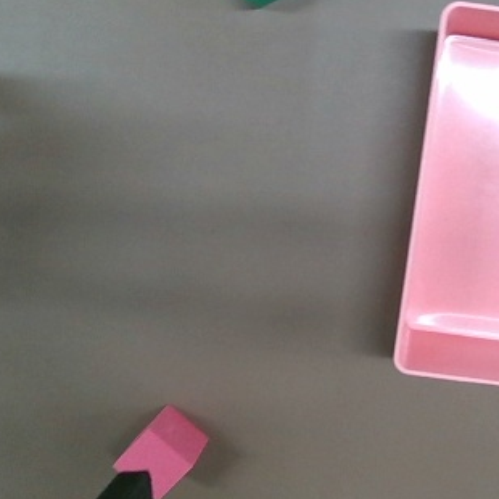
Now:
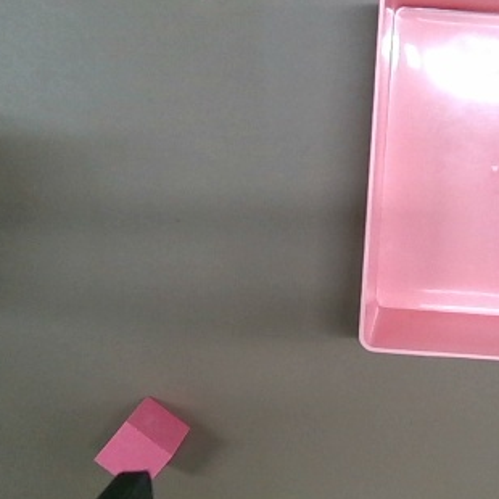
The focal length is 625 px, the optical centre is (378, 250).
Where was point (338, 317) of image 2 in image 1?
[370, 336]
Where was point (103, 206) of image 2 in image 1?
[140, 211]
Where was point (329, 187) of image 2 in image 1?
[368, 206]
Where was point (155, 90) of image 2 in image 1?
[202, 100]
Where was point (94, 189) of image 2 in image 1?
[132, 193]
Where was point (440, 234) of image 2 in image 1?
[474, 259]
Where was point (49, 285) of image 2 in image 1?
[78, 286]
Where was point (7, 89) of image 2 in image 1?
[53, 88]
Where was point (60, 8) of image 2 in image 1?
[114, 13]
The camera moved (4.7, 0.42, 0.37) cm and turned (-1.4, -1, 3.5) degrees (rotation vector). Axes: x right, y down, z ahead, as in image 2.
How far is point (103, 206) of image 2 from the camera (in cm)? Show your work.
Same point in image 1: (140, 211)
Lens distortion: small
Corrected for the turn = (140, 211) rotated by (1.4, 1, -3.5) degrees = (150, 210)
Shift in x = 150 - 103 = 47 px
Pixels from centre = 150 - 378 = -228 px
Depth = (focal length * move right - pixels from centre * move ahead) / shift = (625 * 4.7 - (-228) * 0.37) / 47 = (2937.5 - (-84.36)) / 47 = 3021.86 / 47 = 64.3 cm
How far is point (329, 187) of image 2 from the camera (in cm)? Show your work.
Same point in image 1: (368, 206)
Lens distortion: small
Corrected for the turn = (368, 206) rotated by (1.4, 1, -3.5) degrees = (376, 191)
Shift in x = 376 - 329 = 47 px
Pixels from centre = 376 - 378 = -2 px
Depth = (focal length * move right - pixels from centre * move ahead) / shift = (625 * 4.7 - (-2) * 0.37) / 47 = (2937.5 - (-0.74)) / 47 = 2938.24 / 47 = 62.5 cm
